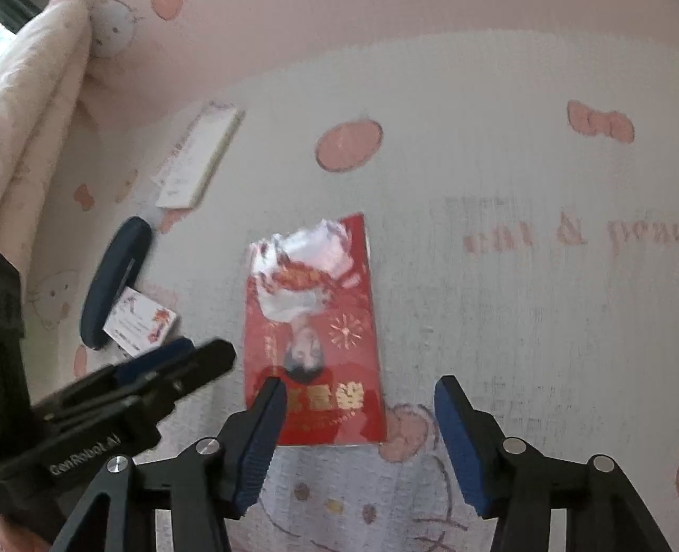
[request] Ranking the spot at (251, 130) and the red envelope seen at (312, 331) by distance from the camera, which comes out farther? Answer in a sentence.
[reply] Measured from the camera, the farther of the spot at (251, 130) and the red envelope seen at (312, 331) is the spot at (251, 130).
[request] is the spot at (130, 331) closer than 59 cm to the camera
[reply] Yep.
[request] Assess if the spot at (141, 153) is at a larger distance from the camera than the spot at (589, 84).
[reply] Yep.
